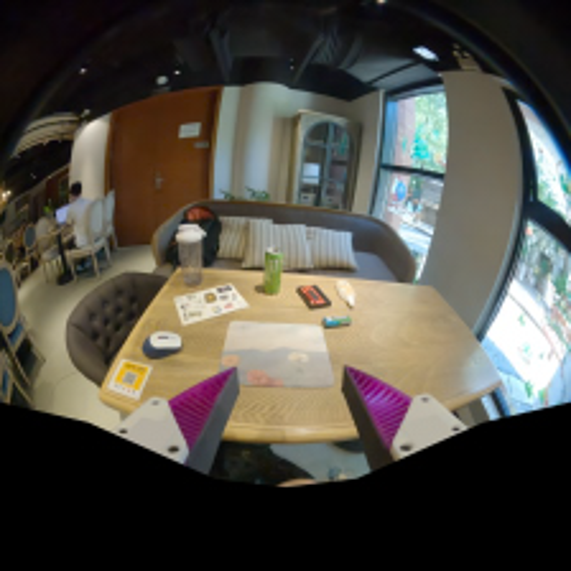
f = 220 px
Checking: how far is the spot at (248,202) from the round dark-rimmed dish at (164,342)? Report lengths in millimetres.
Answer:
They're about 1506 millimeters apart.
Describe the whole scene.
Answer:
A two-fingered gripper with purple pads reaches over a light wooden table in what looks like a café. On the table are a clear container with a pale lid, a green can-like drink, a sheet of stickers or pictures, a pale mat, a white and dark computer mouse and a few small items. Behind it are a grey sofa with striped cushions, a brown door, a cabinet and large windows, and a person sits off to the left.
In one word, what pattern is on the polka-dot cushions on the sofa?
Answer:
Stripes
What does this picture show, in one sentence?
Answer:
It shows a wide-angle view of a gripper with purple pads in front of a wooden table holding several small items, with a sofa and windows behind it.
